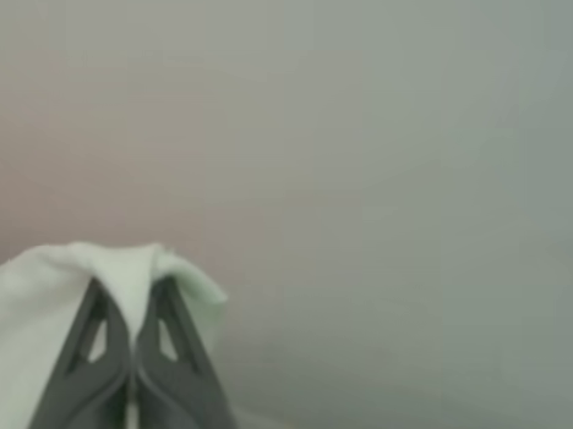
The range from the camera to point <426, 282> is 41.7 centimeters.
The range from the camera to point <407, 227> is 39.6 centimeters.
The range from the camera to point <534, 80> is 34.4 centimeters.
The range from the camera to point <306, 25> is 33.4 centimeters.
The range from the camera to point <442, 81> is 34.7 centimeters.
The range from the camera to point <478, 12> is 32.8 centimeters.
